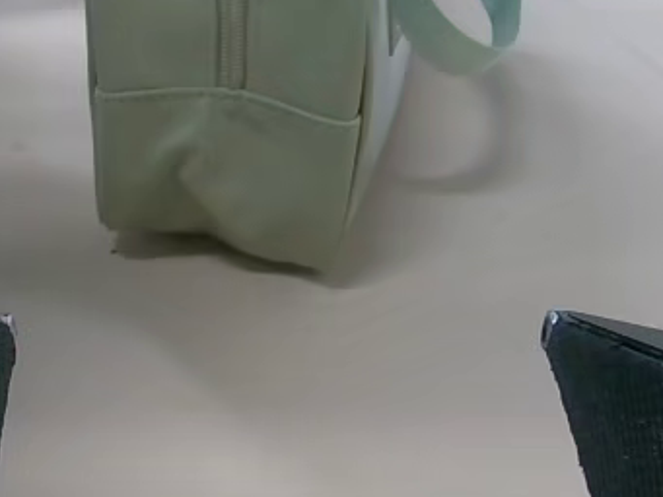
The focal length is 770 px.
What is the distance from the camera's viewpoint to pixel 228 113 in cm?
25.2

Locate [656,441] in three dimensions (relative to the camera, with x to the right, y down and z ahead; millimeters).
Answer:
(33, 20, 84)

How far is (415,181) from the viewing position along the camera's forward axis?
0.346m

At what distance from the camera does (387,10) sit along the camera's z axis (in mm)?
272

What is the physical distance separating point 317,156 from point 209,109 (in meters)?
0.039

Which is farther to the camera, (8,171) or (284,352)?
(8,171)

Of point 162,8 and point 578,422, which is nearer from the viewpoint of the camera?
point 578,422

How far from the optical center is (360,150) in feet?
0.840

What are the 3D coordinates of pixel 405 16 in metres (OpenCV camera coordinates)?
(0.026, -0.085, 0.291)

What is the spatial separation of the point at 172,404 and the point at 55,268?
8.6cm

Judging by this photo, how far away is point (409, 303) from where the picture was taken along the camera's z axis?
288mm

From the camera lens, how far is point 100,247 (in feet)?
0.995

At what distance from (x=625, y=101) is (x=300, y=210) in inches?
8.51

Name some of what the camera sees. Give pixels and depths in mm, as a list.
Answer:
- pouch [238, 47]: 237 mm

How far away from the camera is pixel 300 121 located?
248mm

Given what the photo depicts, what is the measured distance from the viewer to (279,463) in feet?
0.762

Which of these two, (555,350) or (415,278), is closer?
(555,350)

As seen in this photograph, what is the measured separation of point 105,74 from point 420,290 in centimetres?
13.7
